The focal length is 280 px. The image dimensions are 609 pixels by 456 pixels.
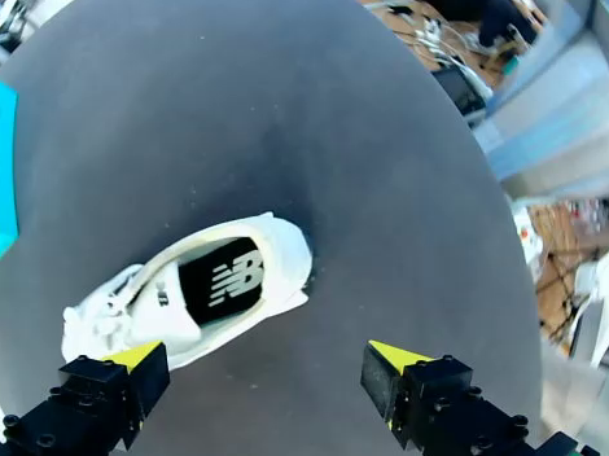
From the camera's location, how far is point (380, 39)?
316mm

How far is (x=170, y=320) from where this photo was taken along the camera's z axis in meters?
0.161

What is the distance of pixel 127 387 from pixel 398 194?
0.283 meters

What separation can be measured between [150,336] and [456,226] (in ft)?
1.046

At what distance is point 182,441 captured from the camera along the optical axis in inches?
8.97

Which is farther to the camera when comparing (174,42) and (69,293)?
(174,42)

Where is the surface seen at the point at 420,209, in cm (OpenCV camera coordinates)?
(12.8, -2.1, 28.2)

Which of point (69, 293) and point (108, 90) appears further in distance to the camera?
point (108, 90)

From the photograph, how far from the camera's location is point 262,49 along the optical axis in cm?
30.2

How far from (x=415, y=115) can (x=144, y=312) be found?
0.347 meters

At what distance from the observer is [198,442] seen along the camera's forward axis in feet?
0.753

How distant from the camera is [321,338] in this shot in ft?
0.844

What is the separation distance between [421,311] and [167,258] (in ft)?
0.823

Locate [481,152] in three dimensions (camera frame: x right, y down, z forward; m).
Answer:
(0.237, -0.101, 0.299)

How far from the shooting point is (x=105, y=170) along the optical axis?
26.8 centimetres

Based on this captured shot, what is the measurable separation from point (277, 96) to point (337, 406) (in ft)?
1.149

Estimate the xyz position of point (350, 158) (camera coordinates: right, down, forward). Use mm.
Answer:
(50, -74, 285)

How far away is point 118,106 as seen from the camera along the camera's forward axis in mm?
282

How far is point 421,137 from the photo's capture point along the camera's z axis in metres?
0.295

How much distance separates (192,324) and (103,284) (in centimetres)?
18.0

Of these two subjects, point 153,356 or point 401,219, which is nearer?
point 153,356
